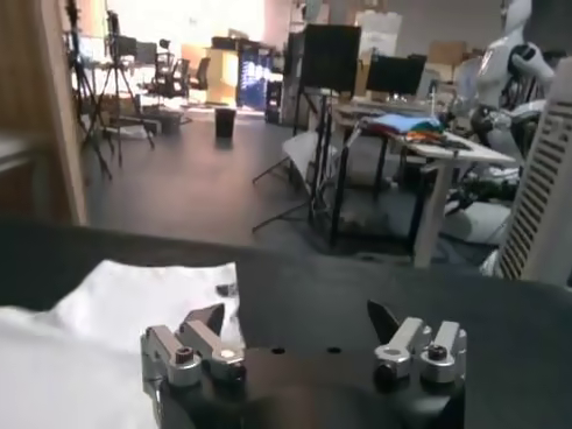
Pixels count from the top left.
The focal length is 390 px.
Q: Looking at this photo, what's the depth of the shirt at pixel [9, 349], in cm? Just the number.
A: 34.3
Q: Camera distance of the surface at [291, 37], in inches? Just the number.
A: 113.6
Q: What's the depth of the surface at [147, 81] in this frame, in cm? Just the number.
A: 579.4
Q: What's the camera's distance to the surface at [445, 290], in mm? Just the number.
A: 511
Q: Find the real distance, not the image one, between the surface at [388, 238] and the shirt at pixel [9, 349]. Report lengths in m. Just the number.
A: 2.368
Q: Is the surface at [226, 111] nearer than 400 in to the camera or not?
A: yes
